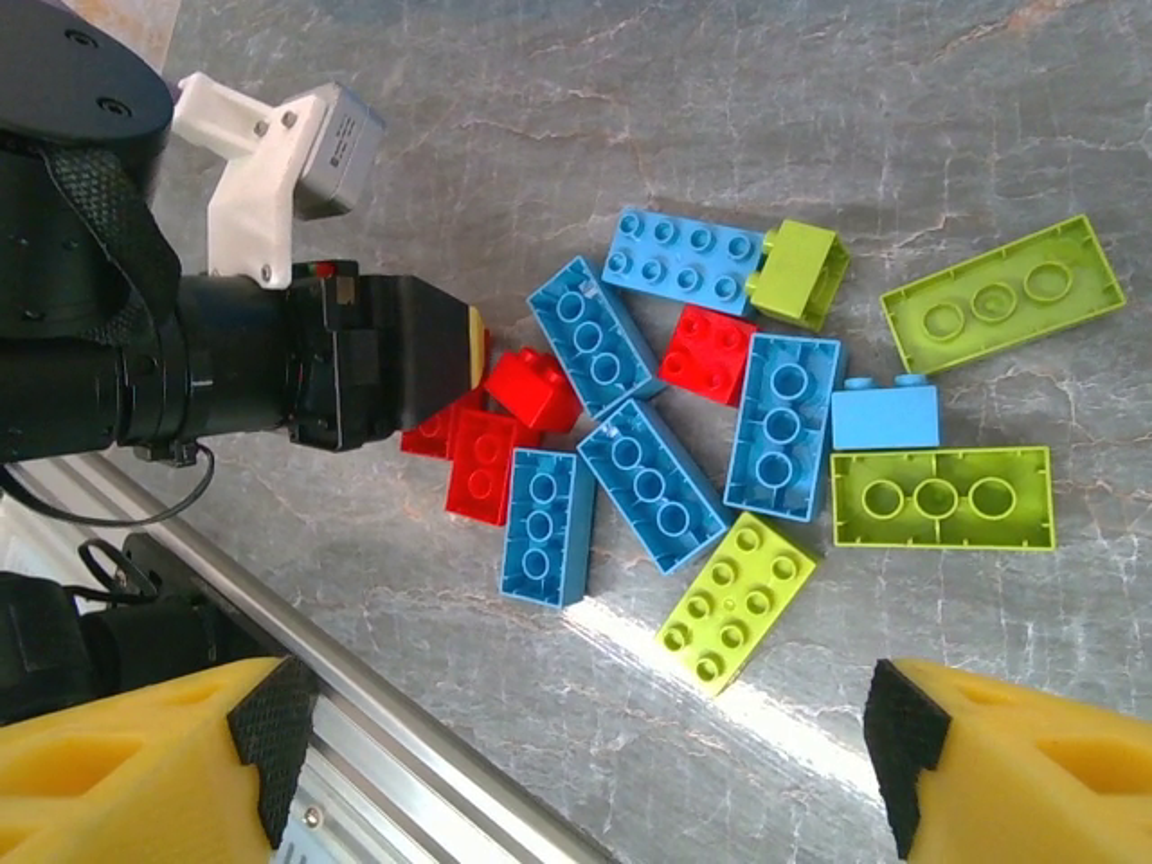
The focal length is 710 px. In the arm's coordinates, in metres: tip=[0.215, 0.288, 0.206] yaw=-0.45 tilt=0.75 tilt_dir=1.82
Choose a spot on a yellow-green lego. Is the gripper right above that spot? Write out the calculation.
Yellow-green lego: pixel (753, 575)
Going straight down, the gripper lands at: (852, 567)
Offset right in the picture ≈ -0.031 m
Offset up in the picture ≈ -0.003 m
Picture right, in the arm's axes = (cos(yaw), sin(yaw)) = (cos(-0.45), sin(-0.45)) = (0.900, -0.435)
Picture up, in the arm's axes = (-sin(yaw), cos(yaw)) = (0.435, 0.900)
Move = offset right · picture right + offset up · picture up = -0.031 · (0.900, -0.435) + (-0.003) · (0.435, 0.900) = (-0.029, 0.011) m
New position = tip + move = (0.215, 0.288) + (-0.029, 0.011) = (0.186, 0.299) m
Distance to move = √((-0.029)² + 0.011²) = 0.031 m
Lined up (within 0.02 m)? 0.031 ≥ 0.02, so no
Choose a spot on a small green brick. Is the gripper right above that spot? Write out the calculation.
Small green brick: pixel (929, 499)
Going straight down, the gripper lands at: (852, 567)
Offset right in the picture ≈ 0.028 m
Offset up in the picture ≈ 0.026 m
Picture right, in the arm's axes = (cos(yaw), sin(yaw)) = (cos(-0.45), sin(-0.45)) = (0.900, -0.435)
Picture up, in the arm's axes = (-sin(yaw), cos(yaw)) = (0.435, 0.900)
Move = offset right · picture right + offset up · picture up = 0.028 · (0.900, -0.435) + 0.026 · (0.435, 0.900) = (0.037, 0.011) m
New position = tip + move = (0.215, 0.288) + (0.037, 0.011) = (0.252, 0.299) m
Distance to move = √(0.037² + 0.011²) = 0.039 m
Lined up (within 0.02 m)? 0.039 ≥ 0.02, so no
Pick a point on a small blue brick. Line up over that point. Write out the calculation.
Small blue brick: pixel (641, 467)
Going straight down, the gripper lands at: (852, 567)
Offset right in the picture ≈ -0.075 m
Offset up in the picture ≈ 0.037 m
Picture right, in the arm's axes = (cos(yaw), sin(yaw)) = (cos(-0.45), sin(-0.45)) = (0.900, -0.435)
Picture up, in the arm's axes = (-sin(yaw), cos(yaw)) = (0.435, 0.900)
Move = offset right · picture right + offset up · picture up = -0.075 · (0.900, -0.435) + 0.037 · (0.435, 0.900) = (-0.051, 0.066) m
New position = tip + move = (0.215, 0.288) + (-0.051, 0.066) = (0.164, 0.354) m
Distance to move = √((-0.051)² + 0.066²) = 0.083 m
Lined up already (within 0.02 m)? 0.083 ≥ 0.02, so no
